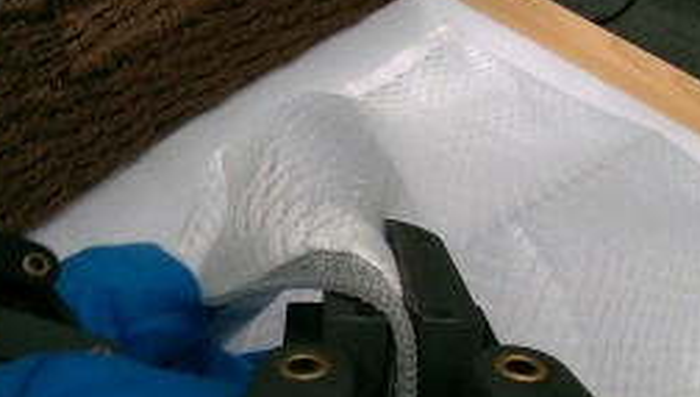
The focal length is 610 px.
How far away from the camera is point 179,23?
10.39 inches

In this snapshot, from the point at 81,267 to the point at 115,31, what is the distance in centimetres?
15.0

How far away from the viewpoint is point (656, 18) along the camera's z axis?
1529mm

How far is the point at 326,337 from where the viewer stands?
8.2 cm

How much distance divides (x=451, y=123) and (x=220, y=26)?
4.93 inches

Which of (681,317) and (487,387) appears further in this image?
(681,317)

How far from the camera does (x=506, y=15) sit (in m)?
0.413

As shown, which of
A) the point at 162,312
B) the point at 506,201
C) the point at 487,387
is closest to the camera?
the point at 487,387

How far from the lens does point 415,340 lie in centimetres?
8.0

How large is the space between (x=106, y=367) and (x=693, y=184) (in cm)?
29.9

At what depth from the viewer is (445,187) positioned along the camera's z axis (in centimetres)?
29.4

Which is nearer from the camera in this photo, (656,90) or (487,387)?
(487,387)

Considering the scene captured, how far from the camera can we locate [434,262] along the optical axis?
3.74 inches

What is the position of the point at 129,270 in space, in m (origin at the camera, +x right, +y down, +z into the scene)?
(-0.046, 0.015, 0.122)

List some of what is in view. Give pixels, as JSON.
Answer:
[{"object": "mesh bag", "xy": [570, 220]}]

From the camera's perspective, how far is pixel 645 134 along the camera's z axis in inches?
12.73

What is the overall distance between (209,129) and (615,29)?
141.8cm

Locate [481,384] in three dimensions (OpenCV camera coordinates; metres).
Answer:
(0.015, 0.021, 0.068)
